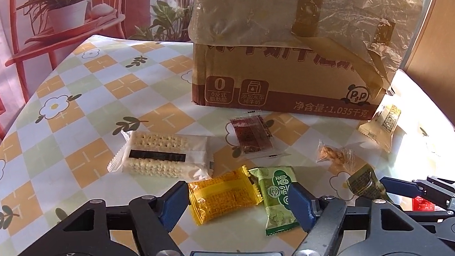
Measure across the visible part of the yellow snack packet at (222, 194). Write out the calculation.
True size ≈ 3.6 cm
Endpoints: (216, 177), (228, 212)
Size in the image = √((228 − 216)² + (212 − 177)²) = 37 px
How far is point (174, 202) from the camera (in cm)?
11.5
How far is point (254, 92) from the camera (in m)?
0.306
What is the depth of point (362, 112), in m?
0.335
